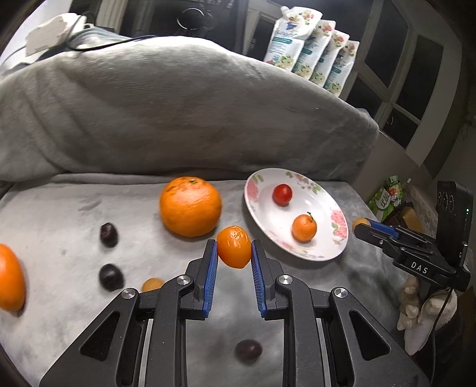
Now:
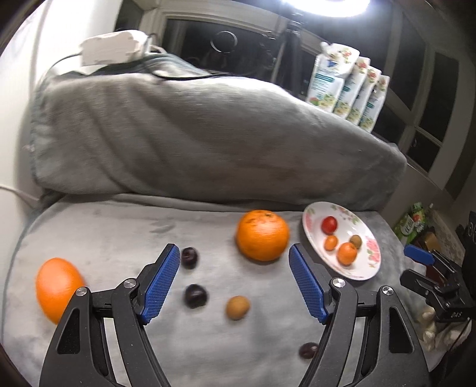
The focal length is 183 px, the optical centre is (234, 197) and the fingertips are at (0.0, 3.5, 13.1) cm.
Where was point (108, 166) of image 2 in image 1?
[43, 148]
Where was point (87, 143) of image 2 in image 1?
[26, 129]
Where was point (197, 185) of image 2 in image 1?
[122, 155]
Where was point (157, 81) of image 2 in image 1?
[77, 54]
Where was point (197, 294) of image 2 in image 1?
[109, 274]
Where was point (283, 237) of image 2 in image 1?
[210, 207]
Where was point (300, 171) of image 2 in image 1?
[237, 130]
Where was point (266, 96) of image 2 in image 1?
[188, 49]
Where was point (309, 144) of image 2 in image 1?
[245, 98]
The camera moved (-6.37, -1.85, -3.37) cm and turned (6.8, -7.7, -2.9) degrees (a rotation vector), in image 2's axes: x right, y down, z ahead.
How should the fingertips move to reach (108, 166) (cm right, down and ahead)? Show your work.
In image 1: (43, 148)
Lens distortion: too large to triangulate
Estimated depth ≈ 22.1 cm
Right of the camera ≈ -18.7 cm
Down from the camera ≈ -4.7 cm
Offset = (right, down, depth) - fingertips = (-18.7, -4.7, 22.1) - (0.0, 3.5, 13.1) = (-18.7, -8.2, 9.0) cm
Would the fingertips close on that exact spot? no
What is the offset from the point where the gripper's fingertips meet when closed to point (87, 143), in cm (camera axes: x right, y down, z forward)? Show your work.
In image 1: (26, 129)
Lens distortion: too large to triangulate
Estimated depth ≈ 19.2 cm
Right of the camera ≈ -21.1 cm
Down from the camera ≈ -7.9 cm
Offset = (right, down, depth) - fingertips = (-21.1, -7.9, 19.2) - (0.0, 3.5, 13.1) = (-21.1, -11.4, 6.1) cm
Would the fingertips close on that exact spot? no
